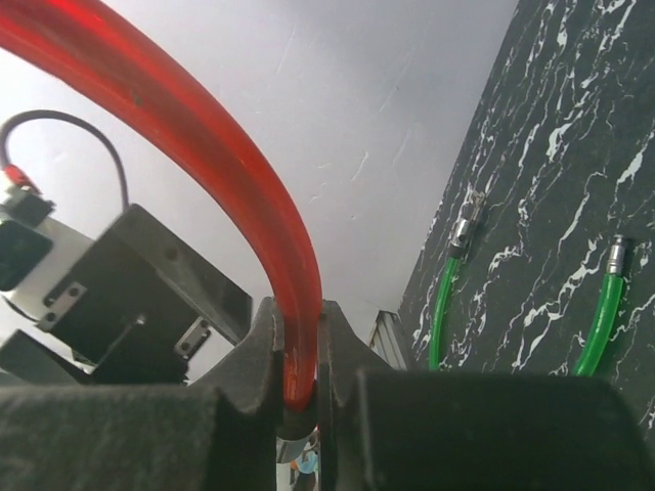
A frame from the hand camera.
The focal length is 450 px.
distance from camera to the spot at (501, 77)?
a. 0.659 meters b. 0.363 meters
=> a. 0.659 meters
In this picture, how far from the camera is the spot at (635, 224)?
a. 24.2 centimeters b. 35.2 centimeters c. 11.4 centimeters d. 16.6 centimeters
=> b. 35.2 centimeters
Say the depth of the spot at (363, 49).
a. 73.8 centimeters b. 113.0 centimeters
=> a. 73.8 centimeters
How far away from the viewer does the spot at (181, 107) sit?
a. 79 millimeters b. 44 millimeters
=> a. 79 millimeters
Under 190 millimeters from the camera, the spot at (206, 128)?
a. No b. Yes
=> b. Yes
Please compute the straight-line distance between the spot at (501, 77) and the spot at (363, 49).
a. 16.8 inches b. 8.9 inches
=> b. 8.9 inches
